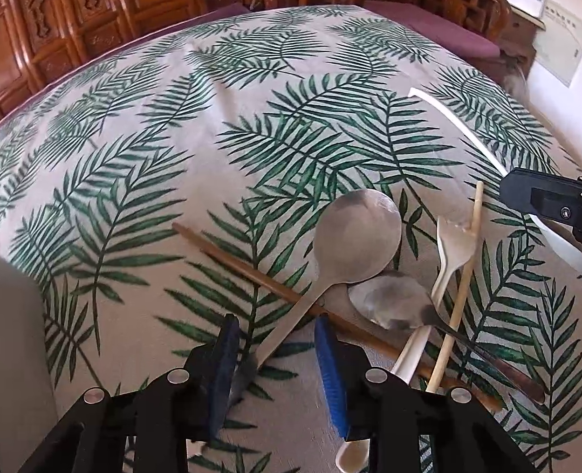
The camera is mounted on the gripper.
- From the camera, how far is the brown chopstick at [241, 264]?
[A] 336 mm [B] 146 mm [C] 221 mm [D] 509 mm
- B
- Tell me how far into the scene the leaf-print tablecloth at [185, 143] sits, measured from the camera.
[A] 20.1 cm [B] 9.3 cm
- A
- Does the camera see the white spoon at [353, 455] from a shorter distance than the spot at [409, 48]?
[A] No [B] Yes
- B
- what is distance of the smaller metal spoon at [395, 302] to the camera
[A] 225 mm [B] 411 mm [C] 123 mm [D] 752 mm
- C
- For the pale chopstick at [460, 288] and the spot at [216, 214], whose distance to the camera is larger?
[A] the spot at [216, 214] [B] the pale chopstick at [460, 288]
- A
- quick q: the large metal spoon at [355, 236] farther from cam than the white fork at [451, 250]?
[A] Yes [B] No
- A
